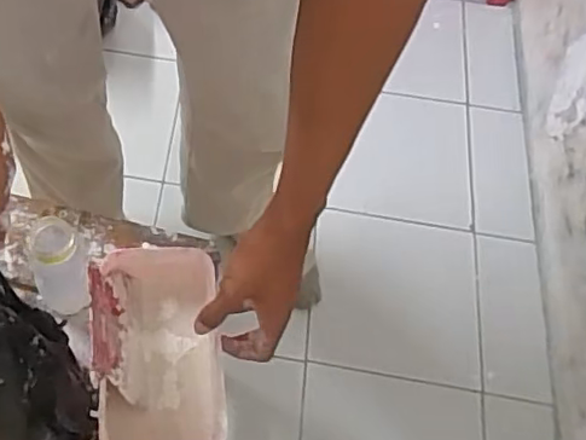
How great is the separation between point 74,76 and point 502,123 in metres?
1.015

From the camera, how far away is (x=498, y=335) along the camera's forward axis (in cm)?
131.1

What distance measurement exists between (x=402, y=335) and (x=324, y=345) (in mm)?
143

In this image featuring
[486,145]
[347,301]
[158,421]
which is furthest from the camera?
[486,145]

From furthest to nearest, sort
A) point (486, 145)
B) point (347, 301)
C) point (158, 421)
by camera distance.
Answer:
point (486, 145) > point (347, 301) > point (158, 421)

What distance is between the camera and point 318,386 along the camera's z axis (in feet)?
3.983

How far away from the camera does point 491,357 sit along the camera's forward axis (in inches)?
50.83

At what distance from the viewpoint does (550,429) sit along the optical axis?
1251 mm

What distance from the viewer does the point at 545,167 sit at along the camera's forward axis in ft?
4.666

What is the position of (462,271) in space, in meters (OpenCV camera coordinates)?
(0.300, 0.091, 1.364)

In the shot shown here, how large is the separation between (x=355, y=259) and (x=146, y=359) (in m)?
0.707

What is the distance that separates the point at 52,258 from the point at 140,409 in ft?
0.576

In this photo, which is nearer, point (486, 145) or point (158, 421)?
point (158, 421)

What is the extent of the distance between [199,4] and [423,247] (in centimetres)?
81.0

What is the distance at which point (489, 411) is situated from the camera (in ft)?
4.099

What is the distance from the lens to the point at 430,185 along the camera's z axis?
4.721ft

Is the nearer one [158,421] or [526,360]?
[158,421]

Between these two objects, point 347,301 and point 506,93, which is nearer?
point 347,301

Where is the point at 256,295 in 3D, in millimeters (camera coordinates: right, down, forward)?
(-32, 61, 569)

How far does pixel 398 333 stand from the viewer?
1.281m

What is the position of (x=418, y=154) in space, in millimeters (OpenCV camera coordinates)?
(244, -137, 1465)

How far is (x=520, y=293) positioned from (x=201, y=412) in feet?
2.818

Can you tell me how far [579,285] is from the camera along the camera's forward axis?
1259mm
